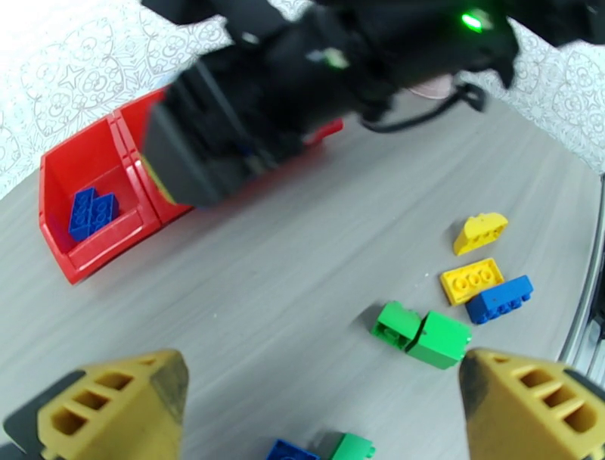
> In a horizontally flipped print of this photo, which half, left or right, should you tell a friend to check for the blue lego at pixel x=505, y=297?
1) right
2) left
2)
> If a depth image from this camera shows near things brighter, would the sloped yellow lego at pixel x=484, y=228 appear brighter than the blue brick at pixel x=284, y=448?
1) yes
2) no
2)
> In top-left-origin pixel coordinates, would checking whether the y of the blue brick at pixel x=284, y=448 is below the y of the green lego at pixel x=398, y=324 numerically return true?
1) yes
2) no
2)
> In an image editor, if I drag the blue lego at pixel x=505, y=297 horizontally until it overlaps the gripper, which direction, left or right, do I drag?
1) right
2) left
2)
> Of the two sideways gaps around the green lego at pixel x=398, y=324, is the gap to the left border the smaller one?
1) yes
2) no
2)
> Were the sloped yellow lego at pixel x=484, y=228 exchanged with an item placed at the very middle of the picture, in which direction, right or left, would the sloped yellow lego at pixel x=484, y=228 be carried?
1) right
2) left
2)
